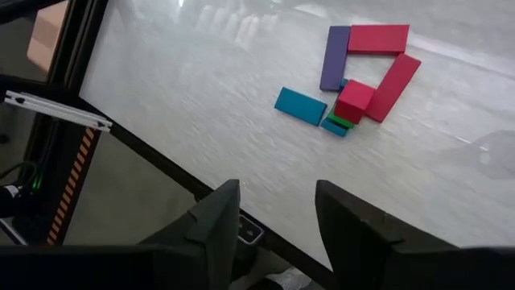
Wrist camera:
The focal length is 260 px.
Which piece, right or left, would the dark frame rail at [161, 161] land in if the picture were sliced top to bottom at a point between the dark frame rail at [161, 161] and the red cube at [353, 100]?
Left.
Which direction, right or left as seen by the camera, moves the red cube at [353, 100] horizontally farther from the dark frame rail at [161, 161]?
Right.
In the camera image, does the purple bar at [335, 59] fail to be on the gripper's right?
No.
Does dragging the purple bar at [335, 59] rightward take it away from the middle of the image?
Yes.
